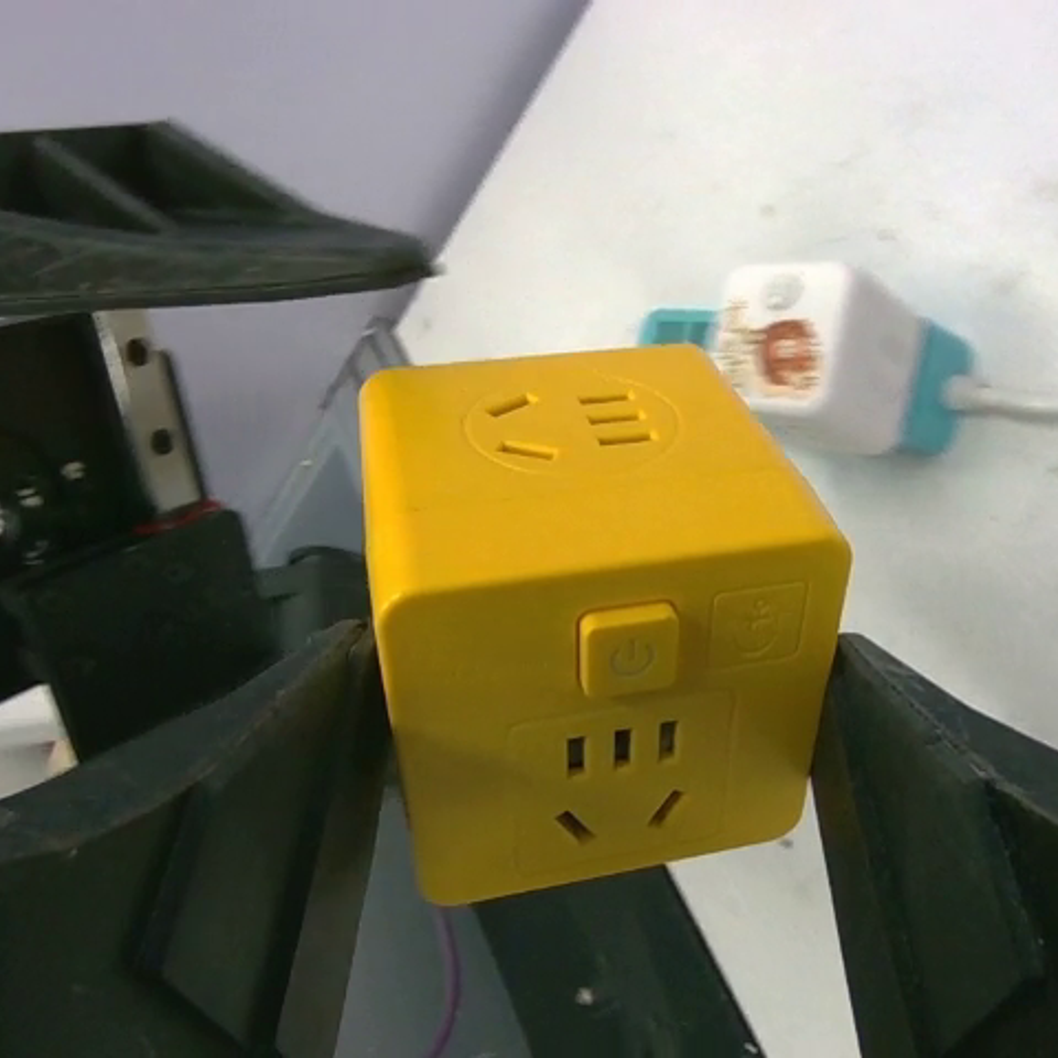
Operator: I need to know whether the white plug seen at (836,362) is too wide for fingers that open to 2 centimeters. Is it?
Robot: yes
Operator: Toward which side of the frame must the white plug seen at (836,362) be moved to get to the yellow cube socket seen at (609,556)? Say left or right.
Robot: left
Operator: In the image, to move the white plug seen at (836,362) to the yellow cube socket seen at (609,556), is the direction down or up?
Robot: down
Operator: The yellow cube socket seen at (609,556) is the target. Does the white plug seen at (836,362) need to go farther from the camera or closer to it to reach it? Answer with one word.
Robot: closer
Operator: Is the yellow cube socket seen at (609,556) too wide to go between the gripper's fingers at their full opening of 10 centimeters?
Robot: no
